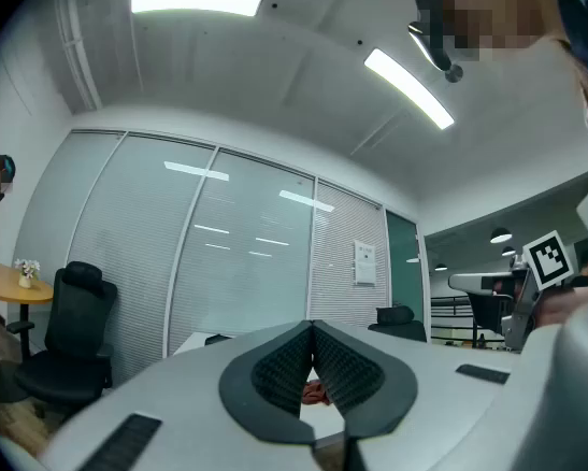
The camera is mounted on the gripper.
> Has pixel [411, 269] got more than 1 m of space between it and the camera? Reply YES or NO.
YES
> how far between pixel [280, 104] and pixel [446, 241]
roughly 3.72 m
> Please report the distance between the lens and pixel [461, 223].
roughly 1.77 m
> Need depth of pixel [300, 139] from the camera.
roughly 1.95 m
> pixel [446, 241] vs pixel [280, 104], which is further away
pixel [446, 241]
